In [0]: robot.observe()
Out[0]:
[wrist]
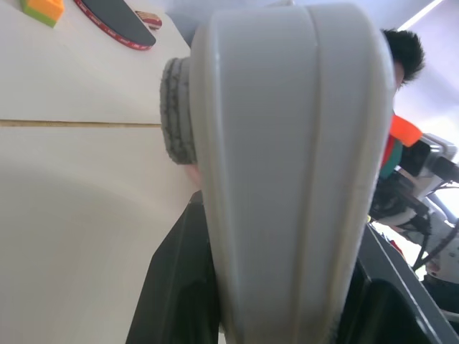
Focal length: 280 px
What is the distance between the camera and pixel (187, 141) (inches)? Approx. 2.4 in.
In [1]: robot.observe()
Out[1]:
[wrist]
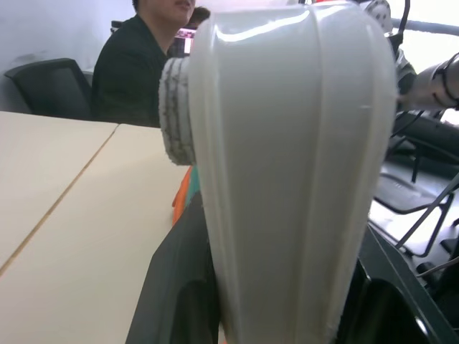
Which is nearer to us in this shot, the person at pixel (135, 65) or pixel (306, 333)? Pixel (306, 333).
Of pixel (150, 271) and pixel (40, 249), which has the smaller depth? Pixel (150, 271).
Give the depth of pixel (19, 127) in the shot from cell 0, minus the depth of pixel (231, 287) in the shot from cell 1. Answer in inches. 6.0 in.
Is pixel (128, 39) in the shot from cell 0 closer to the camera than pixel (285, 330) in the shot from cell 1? No.
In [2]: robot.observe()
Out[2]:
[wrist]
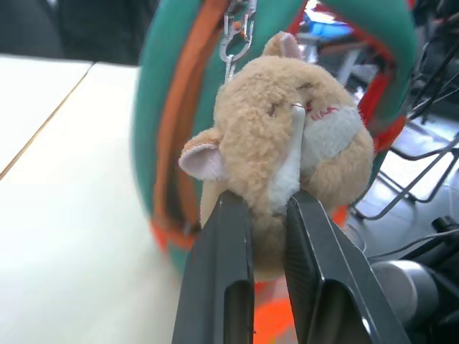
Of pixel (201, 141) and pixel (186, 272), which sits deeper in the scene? Pixel (201, 141).
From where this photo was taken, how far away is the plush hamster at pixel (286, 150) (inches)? Approx. 3.3 in.
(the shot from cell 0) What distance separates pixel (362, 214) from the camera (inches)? Approx. 2.3 in.
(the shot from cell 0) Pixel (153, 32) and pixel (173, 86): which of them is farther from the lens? Pixel (153, 32).
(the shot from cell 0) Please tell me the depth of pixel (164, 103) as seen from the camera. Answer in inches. Approx. 2.4 in.
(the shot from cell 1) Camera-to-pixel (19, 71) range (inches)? Approx. 32.7 in.
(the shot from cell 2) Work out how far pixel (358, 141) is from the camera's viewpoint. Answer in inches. Approx. 3.7 in.
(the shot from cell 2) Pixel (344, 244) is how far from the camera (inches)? Approx. 2.6 in.
